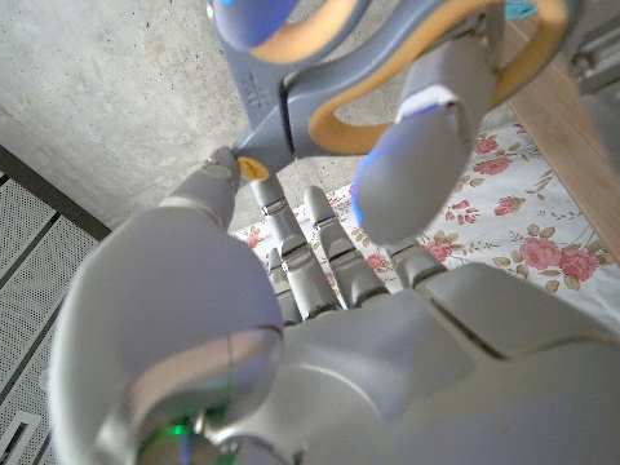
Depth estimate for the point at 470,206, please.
0.639 m
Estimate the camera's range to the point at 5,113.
0.891 m
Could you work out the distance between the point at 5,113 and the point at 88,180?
0.298 m
